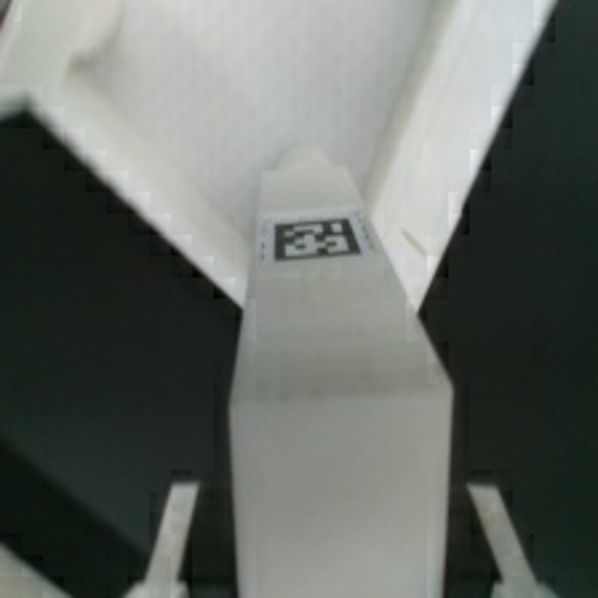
What's the z-distance of pixel 161,425 from the camera (meters)? Tell me briefly.
The camera is 0.207 m from pixel 161,425.
What's the depth to pixel 521,241 (meters)? Tell me briefly.
It's roughly 0.189 m from the lens.
Need depth of pixel 543,463 from the camera. I need it in meters. Tell me briefly.
The depth is 0.212 m.
Can you measure pixel 521,241 to pixel 78,321 (meters)? Tell me briefly.
Roughly 0.203 m.
